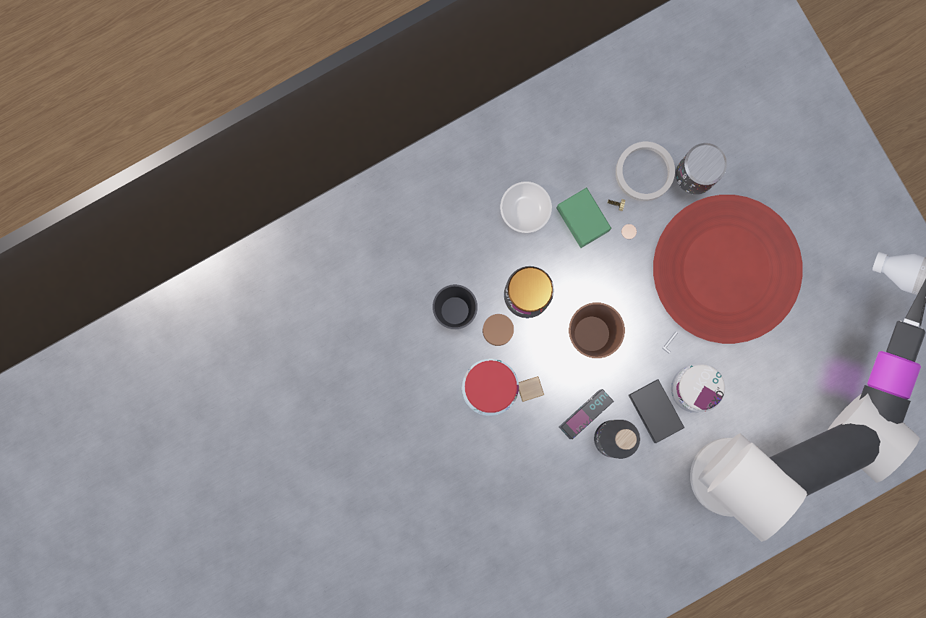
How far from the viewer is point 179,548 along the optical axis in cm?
288.4

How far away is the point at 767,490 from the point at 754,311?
1.548 ft

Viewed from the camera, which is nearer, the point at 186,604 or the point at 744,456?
the point at 744,456

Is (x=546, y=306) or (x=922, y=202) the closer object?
(x=546, y=306)

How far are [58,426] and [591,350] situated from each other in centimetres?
86.4

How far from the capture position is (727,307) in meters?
2.911

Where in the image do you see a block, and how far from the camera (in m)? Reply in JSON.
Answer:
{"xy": [583, 218], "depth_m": 2.874}

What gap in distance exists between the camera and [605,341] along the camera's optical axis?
114.43 inches

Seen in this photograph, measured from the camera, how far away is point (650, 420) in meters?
2.875

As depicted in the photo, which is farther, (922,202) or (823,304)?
(922,202)

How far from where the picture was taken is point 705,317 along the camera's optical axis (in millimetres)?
2905

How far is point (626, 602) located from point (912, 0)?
1.607 meters

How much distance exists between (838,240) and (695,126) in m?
0.296

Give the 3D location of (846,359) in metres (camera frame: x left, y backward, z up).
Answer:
(-0.618, -2.911, -0.081)

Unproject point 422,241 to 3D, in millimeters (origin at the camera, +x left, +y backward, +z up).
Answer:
(65, -2920, 109)

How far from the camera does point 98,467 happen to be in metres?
2.892

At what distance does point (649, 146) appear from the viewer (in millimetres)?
2908

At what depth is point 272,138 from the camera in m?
2.950
